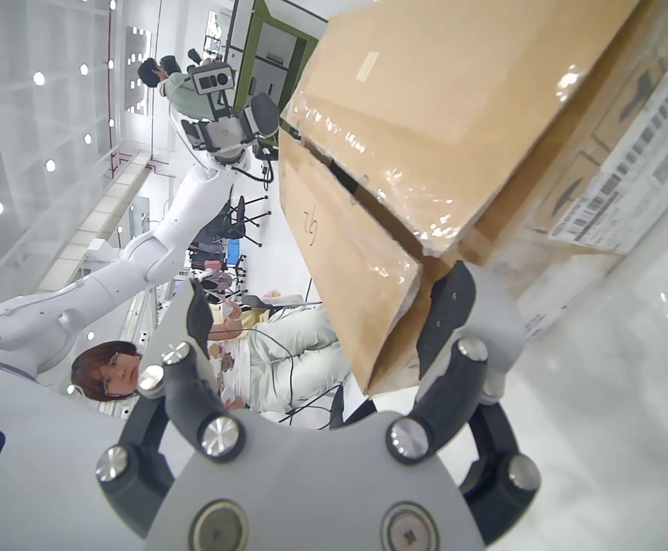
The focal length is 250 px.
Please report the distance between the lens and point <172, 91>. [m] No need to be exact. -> 2.11 m
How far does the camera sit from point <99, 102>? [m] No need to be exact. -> 4.83 m
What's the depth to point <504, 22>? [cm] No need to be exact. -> 9 cm
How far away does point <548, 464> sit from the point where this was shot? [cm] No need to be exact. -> 18 cm
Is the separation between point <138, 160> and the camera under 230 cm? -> no
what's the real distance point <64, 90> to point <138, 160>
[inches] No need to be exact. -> 70 in
